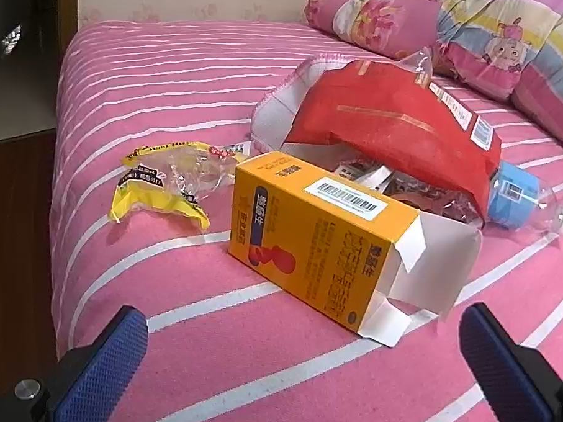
(1) In the picture, is moving to the red bag at (369, 105) from the centre a move towards or away from the right edge? Return JSON.
Solution: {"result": "towards"}
(2) Would the red bag at (369, 105) mostly fit inside a crop of the image's left half? Return JSON.
Solution: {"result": "no"}
